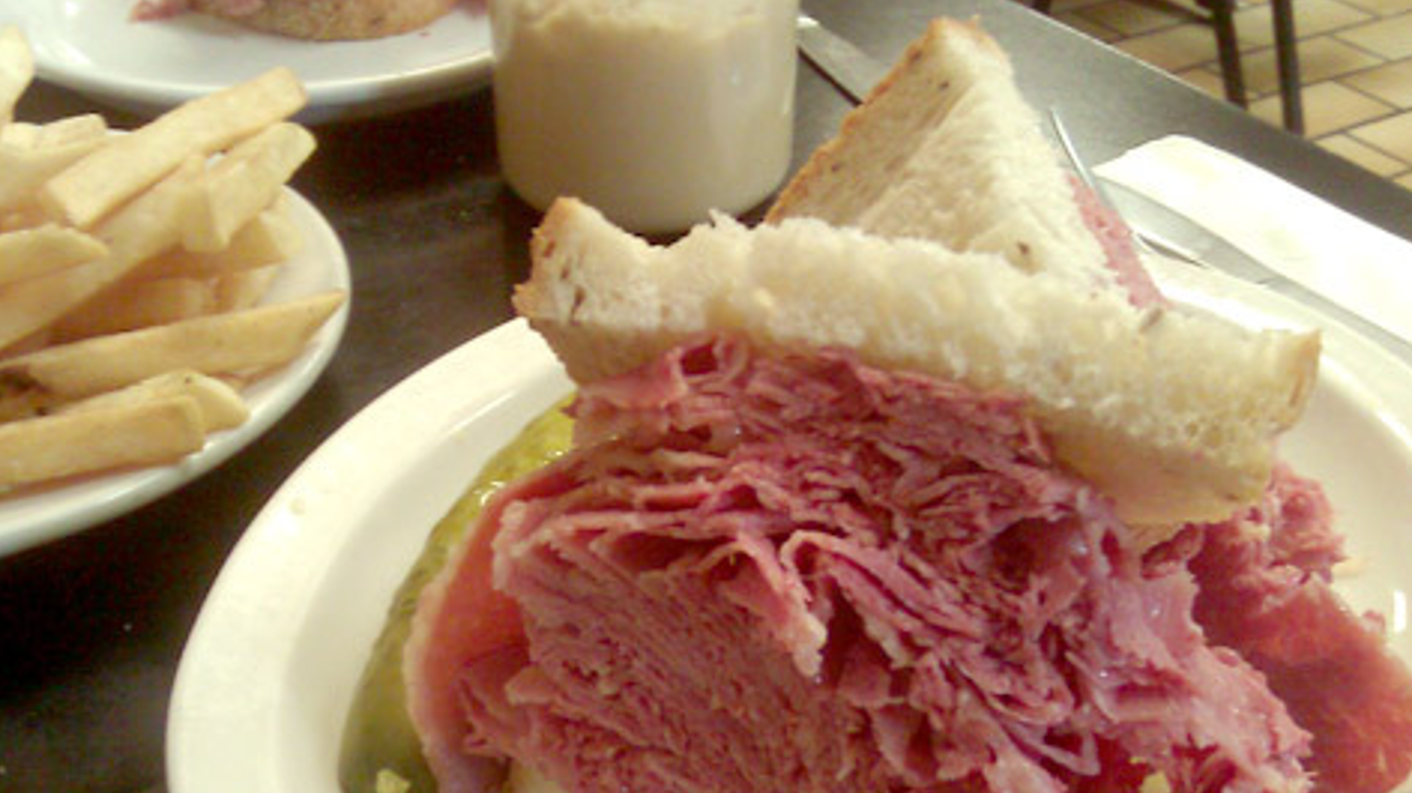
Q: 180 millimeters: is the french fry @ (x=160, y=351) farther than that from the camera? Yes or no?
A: Yes.
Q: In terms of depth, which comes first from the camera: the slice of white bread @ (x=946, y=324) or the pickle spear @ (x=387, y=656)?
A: slice of white bread
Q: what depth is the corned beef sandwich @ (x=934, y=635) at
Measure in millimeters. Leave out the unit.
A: 259
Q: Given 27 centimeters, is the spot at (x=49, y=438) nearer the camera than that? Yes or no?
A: No.
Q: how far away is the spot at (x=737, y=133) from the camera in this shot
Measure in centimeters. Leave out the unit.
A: 48.3
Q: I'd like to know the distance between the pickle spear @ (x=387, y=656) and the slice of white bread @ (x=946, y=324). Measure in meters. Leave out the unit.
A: 0.112
